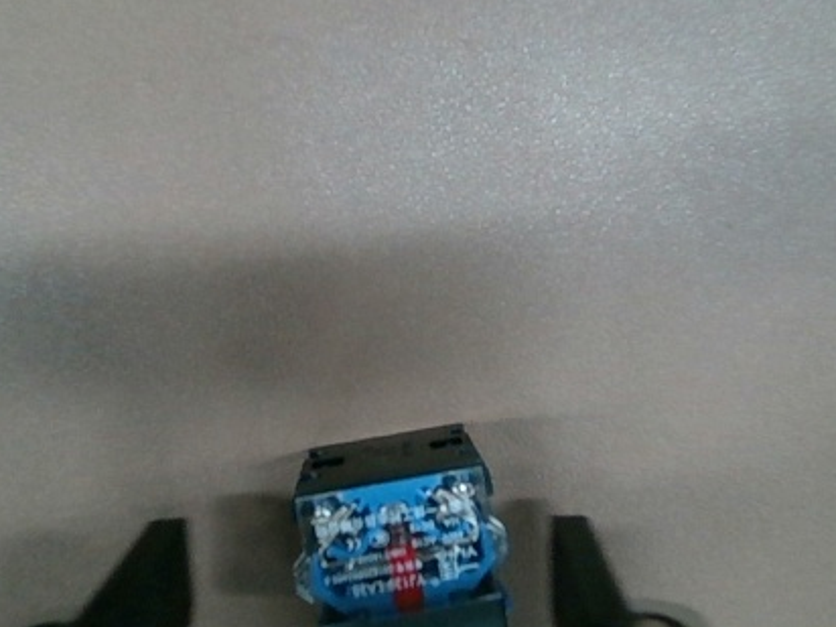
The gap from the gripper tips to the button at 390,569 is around 3.0 cm.
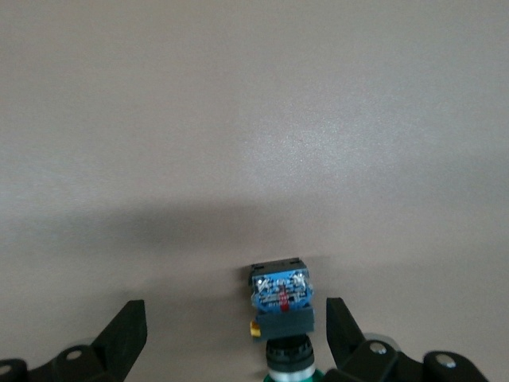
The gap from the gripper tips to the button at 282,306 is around 3.1 cm.
